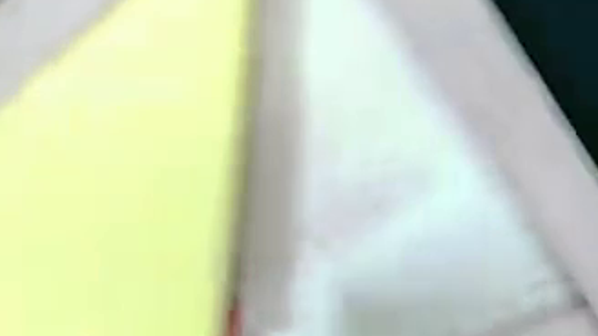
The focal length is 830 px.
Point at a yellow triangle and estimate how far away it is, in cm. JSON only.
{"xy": [72, 231], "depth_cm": 12.7}
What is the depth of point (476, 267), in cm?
12.9
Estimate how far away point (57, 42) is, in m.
0.109
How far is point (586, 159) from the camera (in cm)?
11.3
